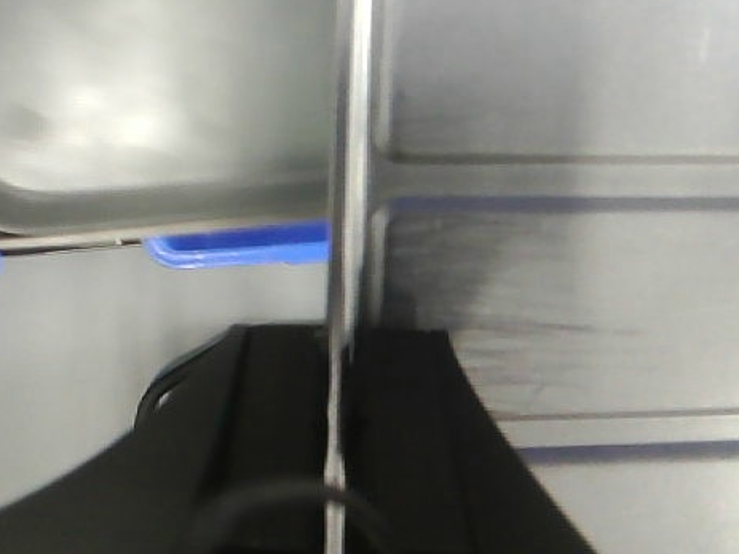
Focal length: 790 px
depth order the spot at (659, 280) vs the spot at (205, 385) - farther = The spot at (659, 280)
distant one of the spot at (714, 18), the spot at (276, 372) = The spot at (714, 18)
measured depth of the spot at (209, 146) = 24.9 centimetres
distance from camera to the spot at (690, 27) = 12.6 centimetres
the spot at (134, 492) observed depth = 7.2 centimetres
